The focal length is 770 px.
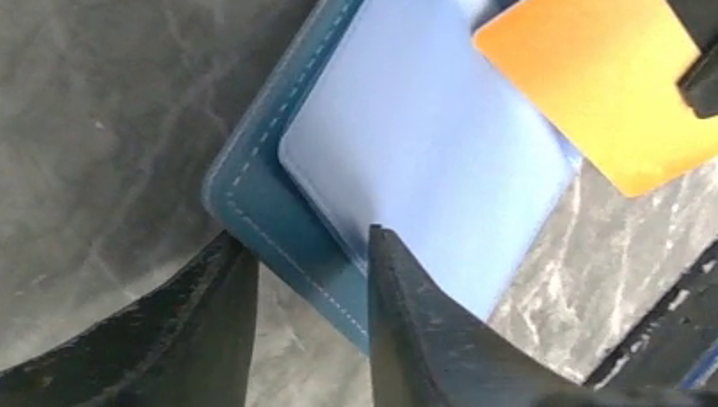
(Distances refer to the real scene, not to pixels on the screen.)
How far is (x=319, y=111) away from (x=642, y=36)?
0.075 meters

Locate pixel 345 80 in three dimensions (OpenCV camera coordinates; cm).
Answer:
(-0.3, -2.3, 14.4)

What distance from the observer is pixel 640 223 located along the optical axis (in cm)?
25.7

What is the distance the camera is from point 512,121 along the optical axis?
0.589ft

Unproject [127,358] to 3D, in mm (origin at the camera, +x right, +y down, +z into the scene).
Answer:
(-25, 16, 83)

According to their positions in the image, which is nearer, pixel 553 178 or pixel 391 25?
pixel 391 25

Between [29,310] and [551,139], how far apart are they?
0.415ft

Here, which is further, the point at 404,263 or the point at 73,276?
the point at 73,276

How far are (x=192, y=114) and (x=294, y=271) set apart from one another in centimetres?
3.6

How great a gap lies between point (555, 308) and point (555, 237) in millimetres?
32

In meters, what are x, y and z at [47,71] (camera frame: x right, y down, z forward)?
(-0.050, -0.021, 0.120)

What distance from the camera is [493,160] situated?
0.180 m

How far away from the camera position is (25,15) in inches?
4.48

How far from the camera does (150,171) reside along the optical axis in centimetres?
14.0

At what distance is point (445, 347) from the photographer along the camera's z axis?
8.8 cm

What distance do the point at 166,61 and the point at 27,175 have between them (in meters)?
0.030

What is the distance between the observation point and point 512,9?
0.156 metres

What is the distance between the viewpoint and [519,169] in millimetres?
188

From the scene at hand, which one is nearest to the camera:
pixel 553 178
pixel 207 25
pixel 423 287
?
pixel 423 287

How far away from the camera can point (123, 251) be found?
144 millimetres

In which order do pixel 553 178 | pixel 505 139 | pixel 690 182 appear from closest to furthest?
pixel 505 139 < pixel 553 178 < pixel 690 182

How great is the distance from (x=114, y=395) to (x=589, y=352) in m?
0.237

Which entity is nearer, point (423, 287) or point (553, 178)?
point (423, 287)
